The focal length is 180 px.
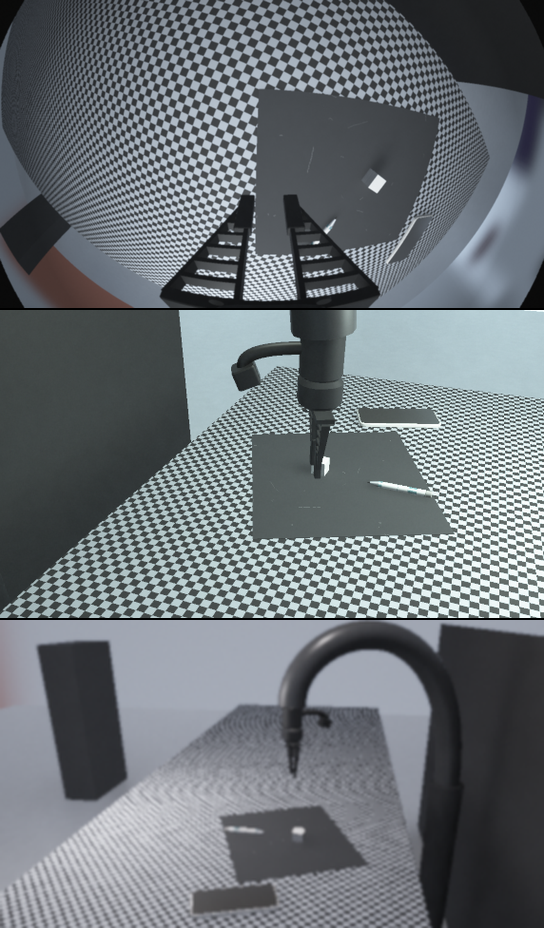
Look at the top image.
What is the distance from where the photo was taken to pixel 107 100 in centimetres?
18.3

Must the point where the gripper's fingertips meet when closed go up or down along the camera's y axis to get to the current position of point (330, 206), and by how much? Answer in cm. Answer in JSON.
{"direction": "down", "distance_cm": 4.3}

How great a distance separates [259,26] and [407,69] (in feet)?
0.684

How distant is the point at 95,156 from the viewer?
211 mm

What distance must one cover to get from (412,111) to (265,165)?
23.1cm

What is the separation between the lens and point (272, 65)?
18.6cm

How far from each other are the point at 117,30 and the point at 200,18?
5.48 inches

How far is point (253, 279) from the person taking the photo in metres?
0.314

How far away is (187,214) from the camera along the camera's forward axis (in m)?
0.250

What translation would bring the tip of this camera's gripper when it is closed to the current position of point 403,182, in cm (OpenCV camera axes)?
(22.4, 1.4, 11.5)

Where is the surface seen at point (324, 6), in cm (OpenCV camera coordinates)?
(6.3, -17.6, 16.1)

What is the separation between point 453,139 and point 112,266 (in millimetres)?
3132

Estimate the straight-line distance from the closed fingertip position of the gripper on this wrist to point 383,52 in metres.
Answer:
0.227

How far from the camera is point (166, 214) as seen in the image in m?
0.250

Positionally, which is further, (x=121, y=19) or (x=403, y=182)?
(x=403, y=182)

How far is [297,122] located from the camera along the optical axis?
209mm

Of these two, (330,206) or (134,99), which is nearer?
(134,99)

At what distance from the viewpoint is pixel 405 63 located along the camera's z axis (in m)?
0.183

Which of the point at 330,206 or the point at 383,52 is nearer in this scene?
the point at 383,52

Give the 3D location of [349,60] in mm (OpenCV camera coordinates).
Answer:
(93, -112, 185)

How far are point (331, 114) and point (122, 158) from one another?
0.307 metres

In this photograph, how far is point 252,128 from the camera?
0.210 metres

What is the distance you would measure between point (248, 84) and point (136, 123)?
0.536ft

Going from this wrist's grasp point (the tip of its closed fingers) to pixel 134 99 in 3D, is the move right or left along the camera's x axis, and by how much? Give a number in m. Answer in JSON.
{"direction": "left", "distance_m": 0.182}

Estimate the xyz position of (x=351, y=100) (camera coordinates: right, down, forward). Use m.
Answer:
(0.098, -0.066, 0.201)
